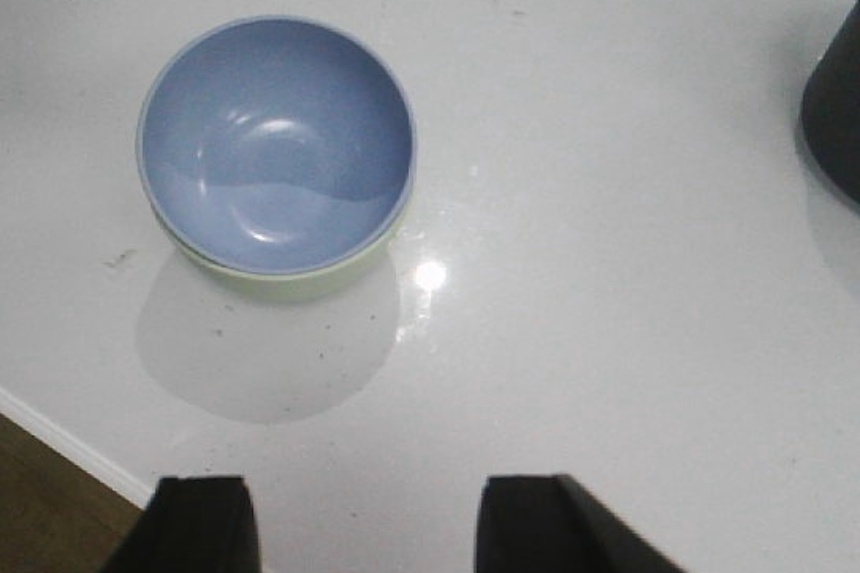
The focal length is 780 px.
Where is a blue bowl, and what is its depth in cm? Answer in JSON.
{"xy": [277, 125], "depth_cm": 43.0}
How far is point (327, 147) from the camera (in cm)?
43.0
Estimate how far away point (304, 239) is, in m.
0.418
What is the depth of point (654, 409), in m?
0.393
